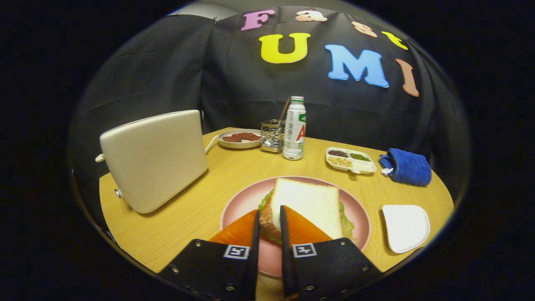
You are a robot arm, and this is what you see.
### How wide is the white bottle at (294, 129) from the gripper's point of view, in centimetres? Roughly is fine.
6 centimetres

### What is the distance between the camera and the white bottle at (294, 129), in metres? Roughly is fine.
0.36 metres

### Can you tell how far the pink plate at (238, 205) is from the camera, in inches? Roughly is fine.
8 inches

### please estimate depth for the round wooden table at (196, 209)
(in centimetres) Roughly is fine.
19 centimetres

